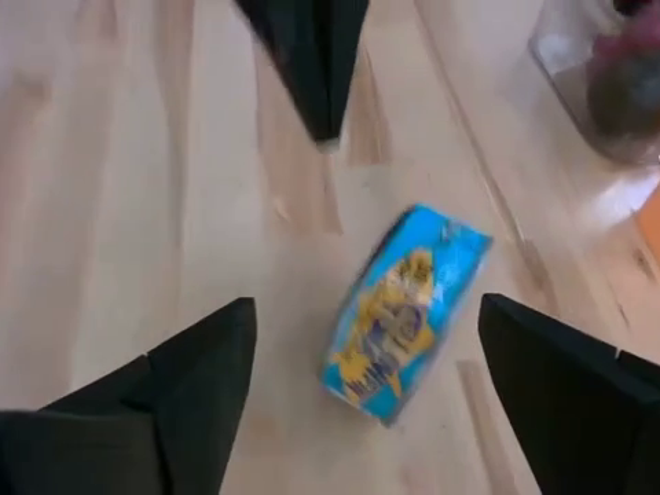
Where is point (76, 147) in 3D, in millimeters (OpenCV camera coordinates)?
(-153, -60, 269)

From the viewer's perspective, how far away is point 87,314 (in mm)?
215

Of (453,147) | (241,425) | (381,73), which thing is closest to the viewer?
(241,425)

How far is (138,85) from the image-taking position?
30.2 cm

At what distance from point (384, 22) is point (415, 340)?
310 millimetres

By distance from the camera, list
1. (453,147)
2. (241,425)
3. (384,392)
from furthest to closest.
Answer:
1. (453,147)
2. (241,425)
3. (384,392)

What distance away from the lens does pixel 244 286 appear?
9.03 inches

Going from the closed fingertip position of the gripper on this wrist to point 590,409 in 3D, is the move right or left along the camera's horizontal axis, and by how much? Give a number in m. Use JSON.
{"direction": "right", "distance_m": 0.028}

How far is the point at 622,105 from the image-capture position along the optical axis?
279mm

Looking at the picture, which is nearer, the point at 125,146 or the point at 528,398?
the point at 528,398

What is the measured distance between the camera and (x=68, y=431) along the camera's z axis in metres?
0.04

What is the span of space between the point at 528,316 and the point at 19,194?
269mm

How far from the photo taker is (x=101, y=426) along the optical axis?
0.158 ft

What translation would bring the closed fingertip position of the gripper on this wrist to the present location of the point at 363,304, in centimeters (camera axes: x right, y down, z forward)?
(-0.1, 0.1, 3.5)

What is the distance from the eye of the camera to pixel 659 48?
0.875ft

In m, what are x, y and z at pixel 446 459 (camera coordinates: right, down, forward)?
(0.050, 0.092, 0.192)

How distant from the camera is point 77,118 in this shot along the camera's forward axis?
0.28 m

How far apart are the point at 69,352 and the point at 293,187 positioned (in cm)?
14.2

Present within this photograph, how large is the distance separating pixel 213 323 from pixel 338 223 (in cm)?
17.1

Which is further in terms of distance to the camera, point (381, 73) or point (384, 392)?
point (381, 73)

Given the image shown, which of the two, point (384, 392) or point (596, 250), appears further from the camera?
point (596, 250)

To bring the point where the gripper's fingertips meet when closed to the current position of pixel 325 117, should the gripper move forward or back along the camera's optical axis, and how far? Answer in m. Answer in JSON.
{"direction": "forward", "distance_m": 0.061}

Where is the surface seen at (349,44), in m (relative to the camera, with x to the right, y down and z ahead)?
(0.007, -0.075, 0.163)

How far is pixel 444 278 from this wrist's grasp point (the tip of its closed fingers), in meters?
0.04

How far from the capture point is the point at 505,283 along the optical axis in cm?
24.1

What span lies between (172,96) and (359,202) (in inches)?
5.83

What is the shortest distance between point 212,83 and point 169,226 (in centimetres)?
12.1
